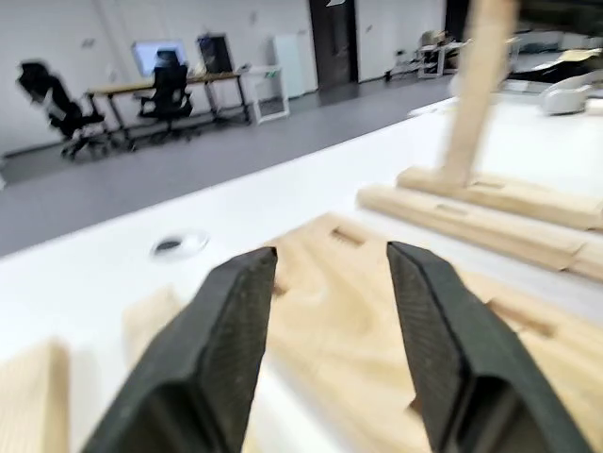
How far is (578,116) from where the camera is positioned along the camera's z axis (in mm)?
555

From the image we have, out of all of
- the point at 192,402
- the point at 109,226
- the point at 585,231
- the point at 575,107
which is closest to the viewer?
the point at 192,402

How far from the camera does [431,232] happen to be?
0.956ft

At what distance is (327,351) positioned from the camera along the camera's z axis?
16.7 cm

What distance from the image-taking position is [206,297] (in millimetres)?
65

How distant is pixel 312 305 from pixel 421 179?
24.4 cm

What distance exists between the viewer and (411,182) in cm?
36.8

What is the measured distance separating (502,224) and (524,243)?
0.087 feet

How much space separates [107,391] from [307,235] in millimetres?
190

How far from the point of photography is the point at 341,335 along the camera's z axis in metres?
0.175

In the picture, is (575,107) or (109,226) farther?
(575,107)

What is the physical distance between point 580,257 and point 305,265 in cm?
21.2

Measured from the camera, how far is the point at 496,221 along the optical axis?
0.266m

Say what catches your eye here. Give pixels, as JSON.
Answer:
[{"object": "seat board", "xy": [377, 293]}]

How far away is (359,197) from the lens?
14.63 inches

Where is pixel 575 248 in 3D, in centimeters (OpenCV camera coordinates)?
(20.8, 0.5, 22.4)

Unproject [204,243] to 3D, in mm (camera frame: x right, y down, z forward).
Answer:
(-123, 2, 330)
